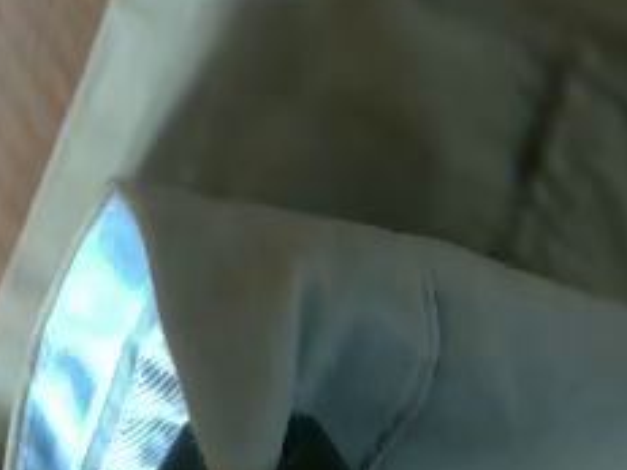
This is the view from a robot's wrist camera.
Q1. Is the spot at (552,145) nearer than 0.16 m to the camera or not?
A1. No.

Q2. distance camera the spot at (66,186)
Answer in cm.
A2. 20.5 cm.

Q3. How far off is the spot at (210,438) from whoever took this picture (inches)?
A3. 3.5 in.

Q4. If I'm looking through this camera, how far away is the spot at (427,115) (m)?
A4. 0.219 m.

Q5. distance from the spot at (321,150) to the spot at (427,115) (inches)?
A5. 1.1 in.

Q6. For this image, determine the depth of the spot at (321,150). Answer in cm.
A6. 21.7 cm.

